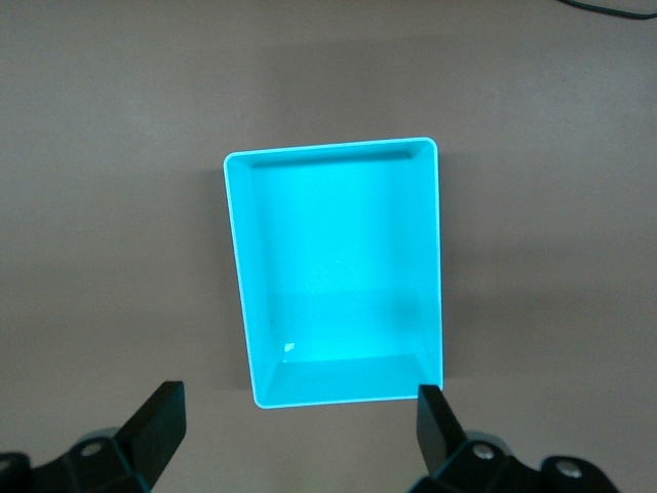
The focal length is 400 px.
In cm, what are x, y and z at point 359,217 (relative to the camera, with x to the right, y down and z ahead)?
(4.0, -4.2, 54.8)

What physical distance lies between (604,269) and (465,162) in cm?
25.6

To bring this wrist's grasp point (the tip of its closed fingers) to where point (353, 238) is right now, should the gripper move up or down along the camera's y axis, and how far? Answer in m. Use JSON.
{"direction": "up", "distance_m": 0.073}

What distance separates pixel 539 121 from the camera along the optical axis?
20.70 inches

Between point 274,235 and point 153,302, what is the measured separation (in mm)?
210

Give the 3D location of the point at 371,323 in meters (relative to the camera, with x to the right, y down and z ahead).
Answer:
(0.058, 0.108, 0.576)

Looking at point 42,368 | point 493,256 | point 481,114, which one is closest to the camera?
point 481,114

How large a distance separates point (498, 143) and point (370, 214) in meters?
0.196

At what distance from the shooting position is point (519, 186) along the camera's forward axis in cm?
54.2

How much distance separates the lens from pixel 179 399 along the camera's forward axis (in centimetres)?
14.6

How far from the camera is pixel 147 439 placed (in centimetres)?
11.9

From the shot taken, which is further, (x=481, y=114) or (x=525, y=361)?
(x=525, y=361)

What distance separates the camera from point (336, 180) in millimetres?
539

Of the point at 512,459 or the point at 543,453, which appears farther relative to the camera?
the point at 543,453

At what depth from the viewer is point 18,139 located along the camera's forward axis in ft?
1.774

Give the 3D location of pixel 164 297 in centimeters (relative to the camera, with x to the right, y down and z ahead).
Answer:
(-24.4, 7.2, 58.2)

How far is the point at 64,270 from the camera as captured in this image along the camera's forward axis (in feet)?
1.891

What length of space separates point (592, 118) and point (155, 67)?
58.4 cm

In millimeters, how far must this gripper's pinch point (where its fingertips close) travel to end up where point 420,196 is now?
388

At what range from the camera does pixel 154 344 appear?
0.597 meters

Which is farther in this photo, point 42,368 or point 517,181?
point 42,368

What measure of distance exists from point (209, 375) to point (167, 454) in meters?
0.504

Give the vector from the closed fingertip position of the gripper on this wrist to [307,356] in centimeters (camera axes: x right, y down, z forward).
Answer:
(-2.4, 10.1, 42.4)

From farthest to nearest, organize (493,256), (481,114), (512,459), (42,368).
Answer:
(42,368), (493,256), (481,114), (512,459)

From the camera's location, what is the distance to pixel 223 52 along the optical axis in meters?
0.515

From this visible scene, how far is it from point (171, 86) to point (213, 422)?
1.636 ft

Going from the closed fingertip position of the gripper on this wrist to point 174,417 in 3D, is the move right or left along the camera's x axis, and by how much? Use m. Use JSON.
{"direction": "left", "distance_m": 0.045}
